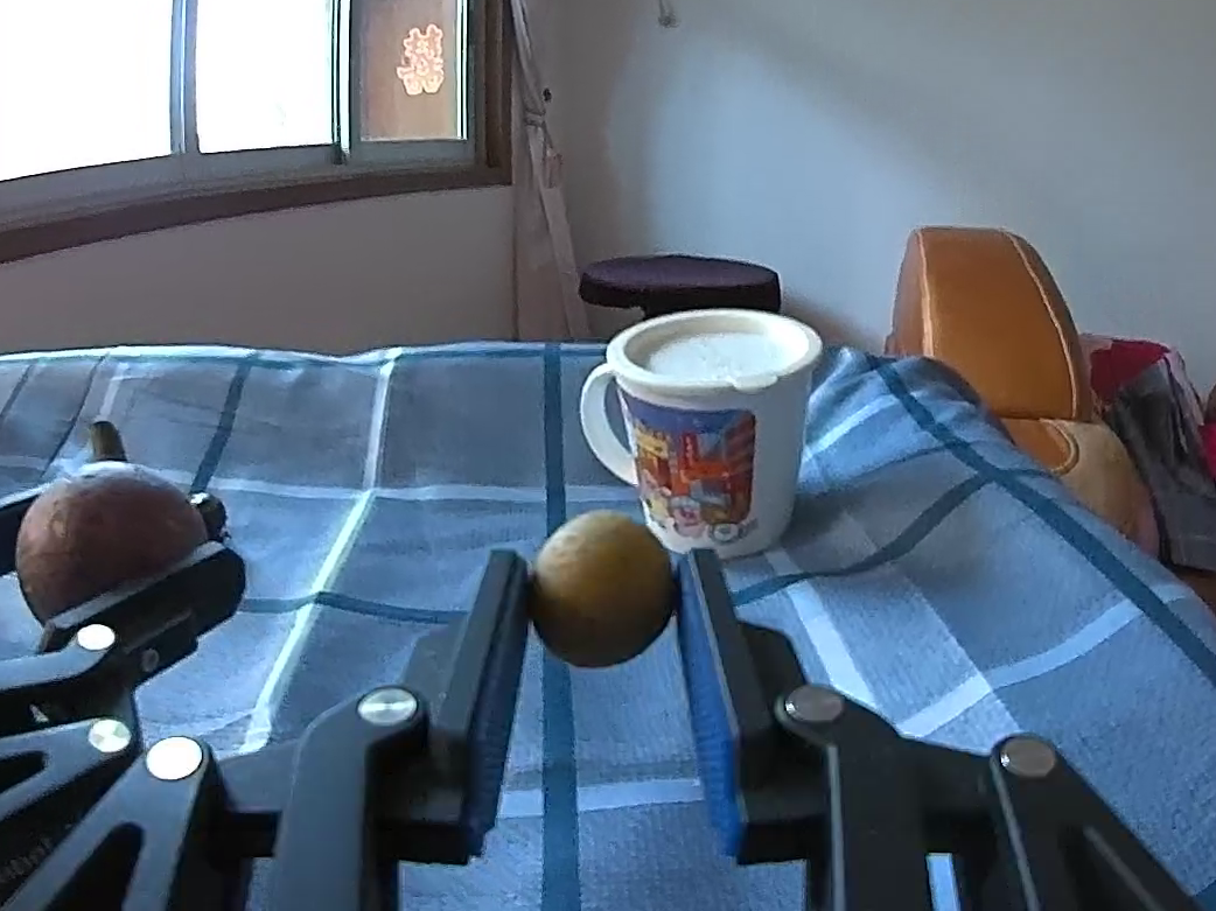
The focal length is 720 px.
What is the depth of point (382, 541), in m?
0.33
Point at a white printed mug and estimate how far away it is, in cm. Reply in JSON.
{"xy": [717, 387], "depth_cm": 28.7}
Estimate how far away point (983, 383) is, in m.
1.00
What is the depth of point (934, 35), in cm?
192.5
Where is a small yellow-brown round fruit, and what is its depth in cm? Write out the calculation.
Position in the image: (600, 572)
Edges: (545, 644), (653, 536)
Apparent size = sqrt((653 - 545)^2 + (644 - 536)^2) = 153 px
Physical size: about 2.6 cm
Distance = focal length * physical size / apparent size = 720 * 2.6 / 153 = 12.2 cm
